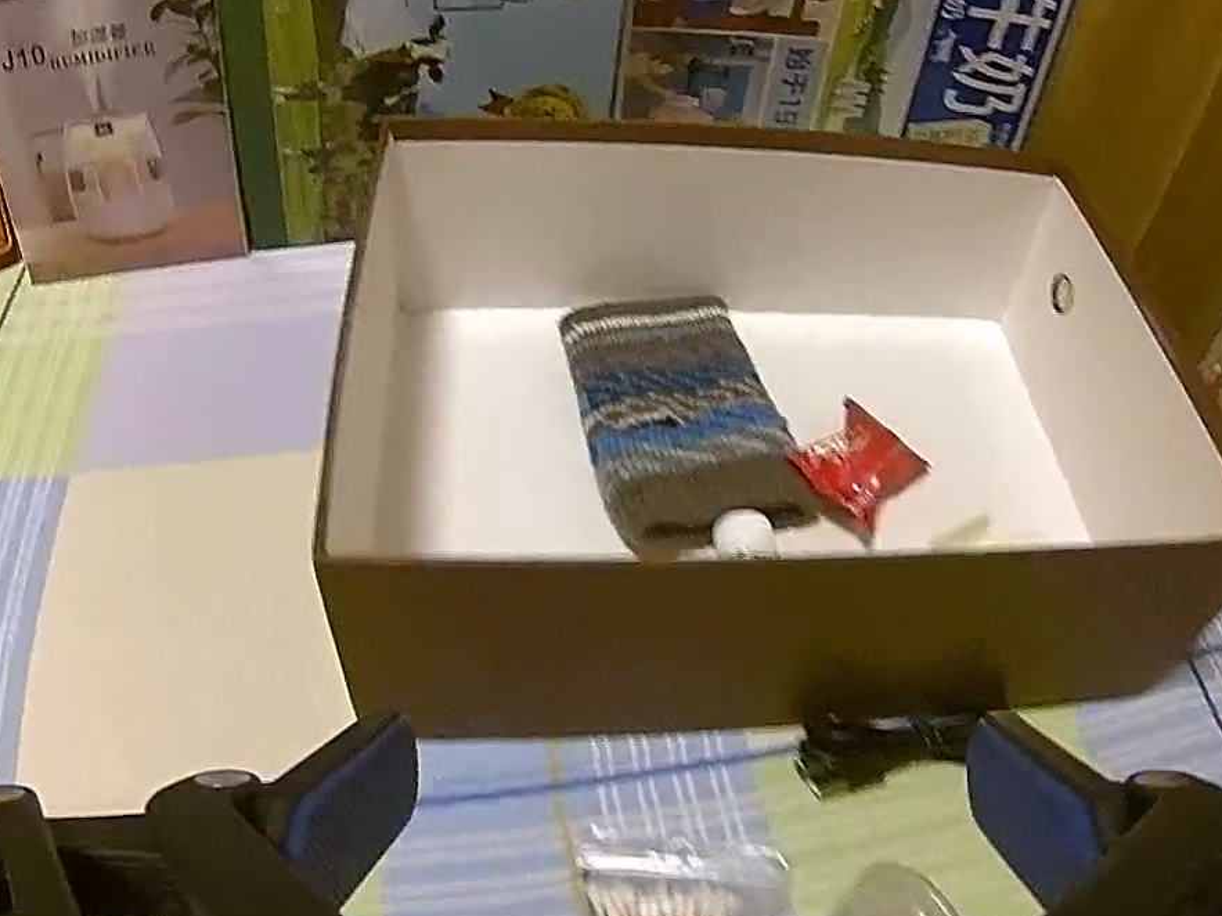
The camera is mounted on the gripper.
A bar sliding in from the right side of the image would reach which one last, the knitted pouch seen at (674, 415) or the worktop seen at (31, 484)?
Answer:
the worktop
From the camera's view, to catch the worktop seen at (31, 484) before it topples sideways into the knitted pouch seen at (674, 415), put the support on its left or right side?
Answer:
right
